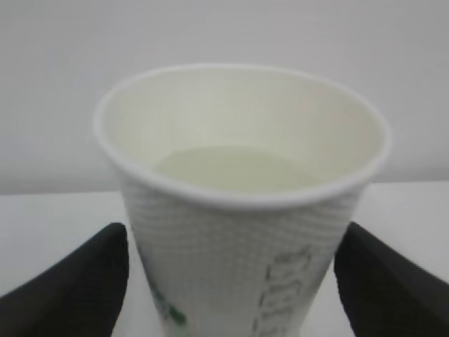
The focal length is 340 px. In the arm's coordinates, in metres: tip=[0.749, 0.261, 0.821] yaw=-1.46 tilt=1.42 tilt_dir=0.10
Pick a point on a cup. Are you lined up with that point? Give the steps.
Cup: pixel (238, 232)
Where the gripper would land if lowered straight down: below the picture
Offset right in the picture: about -0.001 m
Offset up in the picture: about -0.033 m, after correcting for the viewing angle (in raw pixels, the point is above the landing spot)
Picture right, in the arm's axes = (cos(yaw), sin(yaw)) = (cos(-1.46), sin(-1.46)) = (0.111, -0.994)
Picture up, in the arm's axes = (-sin(yaw), cos(yaw)) = (0.994, 0.111)
Move = offset right * picture right + offset up * picture up = -0.001 * (0.111, -0.994) + (-0.033) * (0.994, 0.111) = (-0.033, -0.003) m
Target = tip + move = (0.749, 0.261) + (-0.033, -0.003) = (0.716, 0.258) m
Length of the move = sqrt((-0.033)^2 + (-0.003)^2) = 0.033 m
Lined up (within 0.02 m)? 0.033 >= 0.02, so no
